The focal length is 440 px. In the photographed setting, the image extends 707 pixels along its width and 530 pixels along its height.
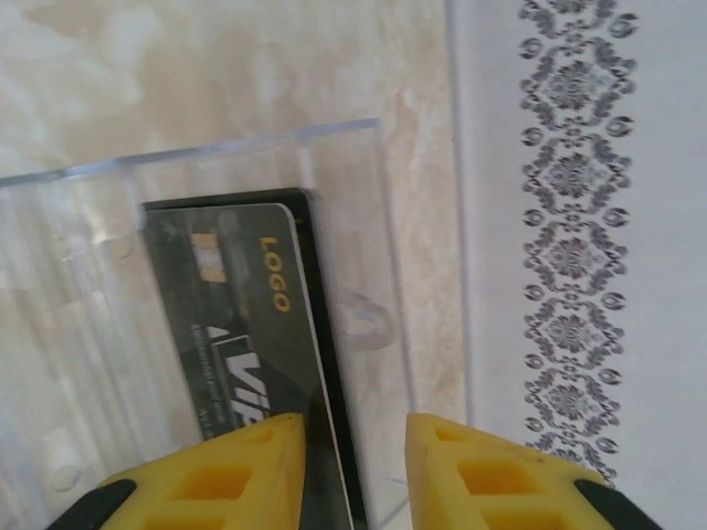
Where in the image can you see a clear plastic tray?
(331, 165)

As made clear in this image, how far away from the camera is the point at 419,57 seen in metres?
0.271

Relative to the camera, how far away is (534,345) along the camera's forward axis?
35.2cm

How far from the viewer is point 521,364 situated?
1.187 ft

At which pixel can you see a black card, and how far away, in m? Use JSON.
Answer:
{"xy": [233, 320], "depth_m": 0.106}

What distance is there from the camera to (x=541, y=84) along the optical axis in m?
0.300

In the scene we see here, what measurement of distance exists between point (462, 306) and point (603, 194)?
0.420 ft

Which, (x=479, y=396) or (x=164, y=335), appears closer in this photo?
(x=164, y=335)

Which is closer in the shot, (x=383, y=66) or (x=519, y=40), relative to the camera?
(x=383, y=66)

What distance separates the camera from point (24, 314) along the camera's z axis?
12.9 cm

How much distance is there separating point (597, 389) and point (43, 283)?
354mm

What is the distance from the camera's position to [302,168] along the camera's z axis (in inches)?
8.14

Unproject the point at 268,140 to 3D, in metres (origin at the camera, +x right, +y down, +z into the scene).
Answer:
(-0.037, -0.057, 0.191)

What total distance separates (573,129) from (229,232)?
281 mm

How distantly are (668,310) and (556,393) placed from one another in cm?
10.8

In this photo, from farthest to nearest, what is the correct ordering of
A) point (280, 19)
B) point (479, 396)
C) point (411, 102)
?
point (479, 396)
point (411, 102)
point (280, 19)

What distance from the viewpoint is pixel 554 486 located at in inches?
2.43

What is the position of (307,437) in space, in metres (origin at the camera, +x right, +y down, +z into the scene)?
(-0.011, 0.039, 0.100)

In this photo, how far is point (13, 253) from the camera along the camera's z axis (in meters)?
0.126
